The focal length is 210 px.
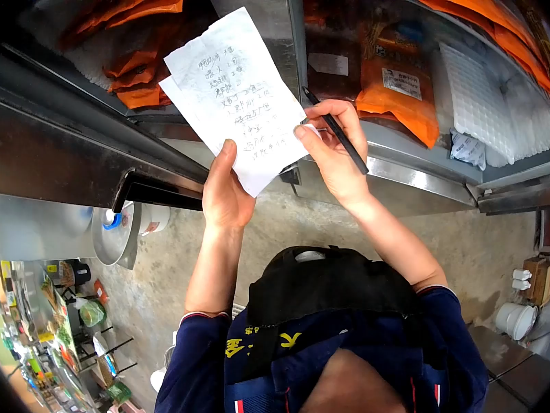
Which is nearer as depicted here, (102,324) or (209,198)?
(209,198)

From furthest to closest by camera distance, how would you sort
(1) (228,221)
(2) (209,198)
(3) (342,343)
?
(1) (228,221) → (2) (209,198) → (3) (342,343)

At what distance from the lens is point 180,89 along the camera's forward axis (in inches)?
7.50

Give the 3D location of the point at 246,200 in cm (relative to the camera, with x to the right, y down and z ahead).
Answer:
(-3.6, -0.8, 27.0)

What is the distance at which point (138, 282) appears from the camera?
160.0 centimetres

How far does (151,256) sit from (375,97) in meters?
1.832

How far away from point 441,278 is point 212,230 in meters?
0.344

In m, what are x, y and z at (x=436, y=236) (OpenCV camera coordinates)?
(1.179, 0.217, 1.205)

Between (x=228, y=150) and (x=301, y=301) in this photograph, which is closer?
(x=228, y=150)

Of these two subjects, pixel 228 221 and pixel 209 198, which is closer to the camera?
pixel 209 198

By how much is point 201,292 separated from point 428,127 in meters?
0.546

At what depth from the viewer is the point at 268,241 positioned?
4.615ft

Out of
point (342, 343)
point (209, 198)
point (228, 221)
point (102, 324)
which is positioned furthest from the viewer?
point (102, 324)

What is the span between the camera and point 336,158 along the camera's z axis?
21.7cm

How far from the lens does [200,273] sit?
0.279 metres

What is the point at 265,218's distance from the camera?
140.1 centimetres

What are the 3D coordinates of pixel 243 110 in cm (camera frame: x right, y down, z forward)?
(-3.6, -10.9, 22.1)

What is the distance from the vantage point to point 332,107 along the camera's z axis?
0.202 metres

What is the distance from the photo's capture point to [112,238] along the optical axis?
43.87 inches

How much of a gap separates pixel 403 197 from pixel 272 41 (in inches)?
53.16

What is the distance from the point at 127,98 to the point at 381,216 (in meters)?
0.693

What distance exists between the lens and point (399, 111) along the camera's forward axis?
1.188ft

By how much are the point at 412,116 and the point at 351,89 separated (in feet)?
0.499
